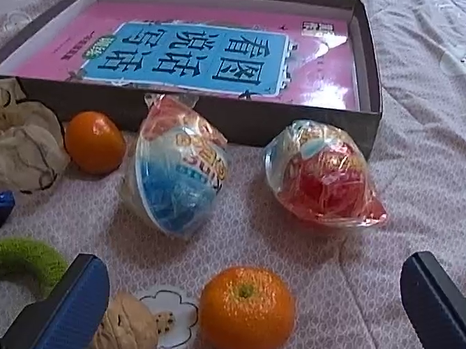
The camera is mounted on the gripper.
Operator: For the blue-wrapped toy egg located at (178, 178) to have a smaller x coordinate than the red-wrapped toy egg located at (321, 175), which way must the x-axis increase across the image: left or right?
Robot: Right
Operator: Placing a thin print of this photo face up on a lightbox and looking down, which side would the walnut appear on: right or left?
Robot: Left
Operator: Once the photo is flipped left to right, which side of the frame holds the walnut, right or left?
Robot: Right
Operator: With focus locked on the blue-wrapped toy egg located at (178, 178), does the pink booklet sit behind the focus or in front of the focus?
Robot: Behind the focus
Operator: If your gaze crosses the photo side to side and lands on the pink booklet later than the red-wrapped toy egg located at (321, 175), which edge is it heading toward, right or left?
Robot: Left
Operator: If this were one lens of a stereo pair, which would show the smaller disparity between left and right images: the pink booklet or the walnut?
Robot: The pink booklet
